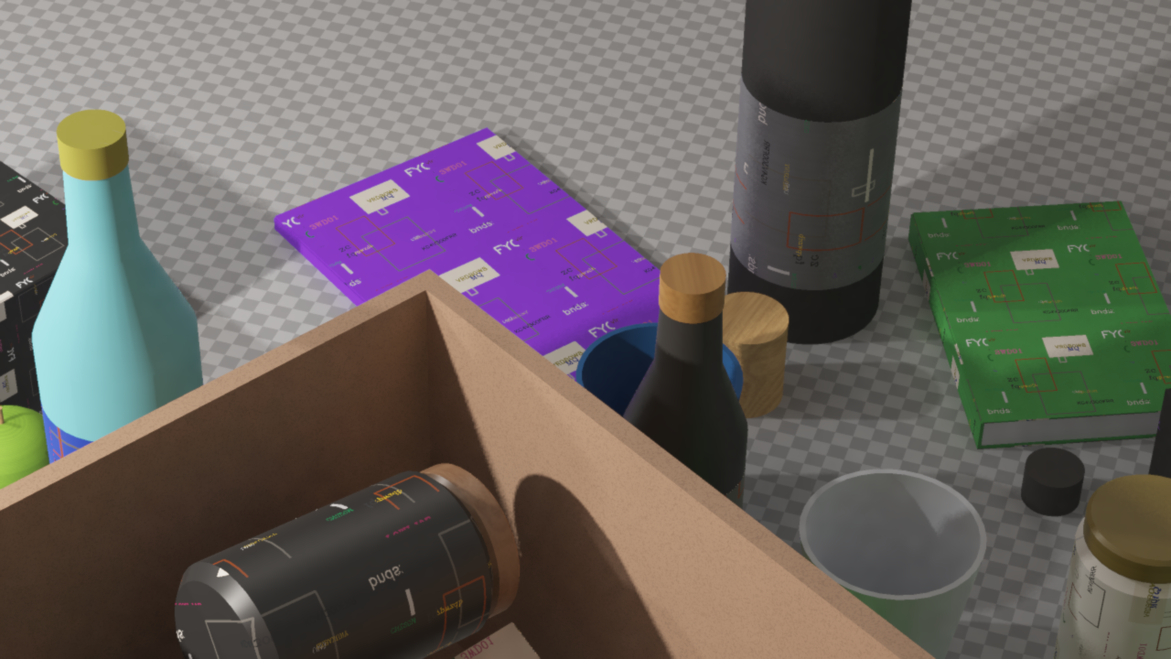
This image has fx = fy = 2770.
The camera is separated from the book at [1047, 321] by 1.56 m.
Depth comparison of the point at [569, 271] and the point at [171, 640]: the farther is the point at [569, 271].
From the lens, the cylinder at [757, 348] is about 1.49 m away.
